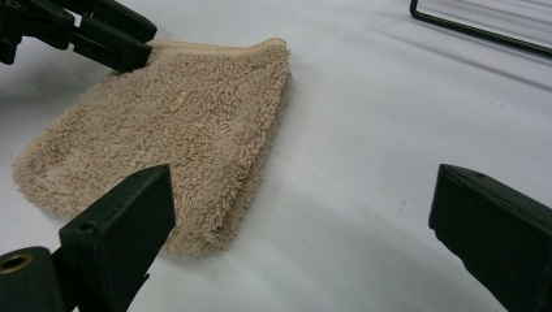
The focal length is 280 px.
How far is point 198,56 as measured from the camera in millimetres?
184

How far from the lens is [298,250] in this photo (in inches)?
4.98

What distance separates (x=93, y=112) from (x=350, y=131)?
0.155 m

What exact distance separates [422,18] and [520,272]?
186 millimetres

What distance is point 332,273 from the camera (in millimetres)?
119

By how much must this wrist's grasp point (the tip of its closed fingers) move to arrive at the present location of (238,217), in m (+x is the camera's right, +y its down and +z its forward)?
(-0.026, 0.023, 0.024)

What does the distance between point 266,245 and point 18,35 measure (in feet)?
0.581

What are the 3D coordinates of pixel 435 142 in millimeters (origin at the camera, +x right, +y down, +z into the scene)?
(82, -7, 145)

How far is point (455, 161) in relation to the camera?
138 millimetres

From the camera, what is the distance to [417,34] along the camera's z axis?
0.621 ft

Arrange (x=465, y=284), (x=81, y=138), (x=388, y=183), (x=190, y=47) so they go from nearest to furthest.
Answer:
(x=465, y=284)
(x=388, y=183)
(x=81, y=138)
(x=190, y=47)

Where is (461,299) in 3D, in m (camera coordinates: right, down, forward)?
(0.072, 0.055, 0.108)

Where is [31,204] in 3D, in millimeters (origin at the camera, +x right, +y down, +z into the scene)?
(-138, 28, 159)

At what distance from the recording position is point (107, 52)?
0.179 meters

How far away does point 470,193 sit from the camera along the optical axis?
7.4 cm

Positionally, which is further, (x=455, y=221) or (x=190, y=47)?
(x=190, y=47)

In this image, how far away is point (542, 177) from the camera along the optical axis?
128mm

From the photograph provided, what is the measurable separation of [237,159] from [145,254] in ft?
0.244

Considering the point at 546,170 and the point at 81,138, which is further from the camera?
the point at 81,138

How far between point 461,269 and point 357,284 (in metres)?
0.042

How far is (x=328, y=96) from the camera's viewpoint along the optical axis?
0.171m

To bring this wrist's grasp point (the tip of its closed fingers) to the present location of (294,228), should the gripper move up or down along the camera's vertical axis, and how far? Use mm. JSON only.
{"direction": "down", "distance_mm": 27}

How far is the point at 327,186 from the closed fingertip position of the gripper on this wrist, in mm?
34

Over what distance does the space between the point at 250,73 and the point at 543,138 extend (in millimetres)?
156

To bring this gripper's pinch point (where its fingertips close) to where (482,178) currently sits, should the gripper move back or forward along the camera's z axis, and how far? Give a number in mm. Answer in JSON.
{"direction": "back", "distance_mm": 36}

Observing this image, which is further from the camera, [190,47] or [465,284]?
[190,47]

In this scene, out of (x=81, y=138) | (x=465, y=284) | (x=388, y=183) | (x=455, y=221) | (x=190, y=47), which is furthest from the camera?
(x=190, y=47)
